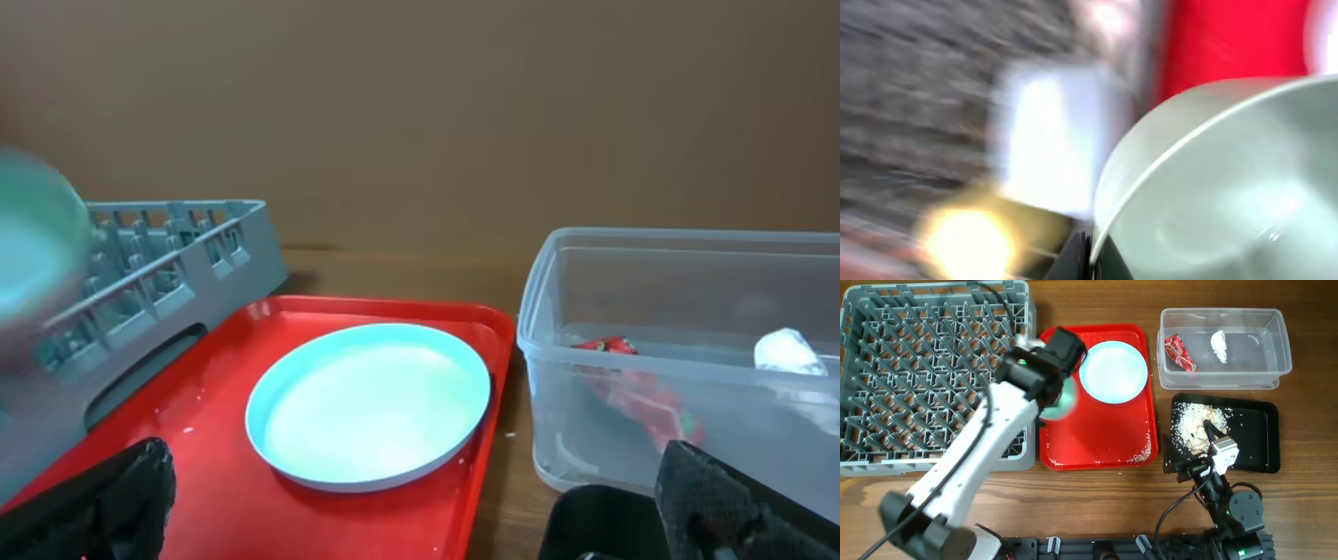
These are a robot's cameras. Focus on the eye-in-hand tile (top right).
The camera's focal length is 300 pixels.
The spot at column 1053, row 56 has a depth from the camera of 12.2 inches.
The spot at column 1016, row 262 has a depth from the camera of 8.2 inches.
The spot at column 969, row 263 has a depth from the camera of 8.1 inches.
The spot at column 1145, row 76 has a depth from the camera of 11.1 inches.
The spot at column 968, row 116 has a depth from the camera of 13.5 inches.
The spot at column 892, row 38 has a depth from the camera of 14.6 inches.
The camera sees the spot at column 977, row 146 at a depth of 13.4 inches.
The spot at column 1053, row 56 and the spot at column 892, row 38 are 8.7 inches apart.
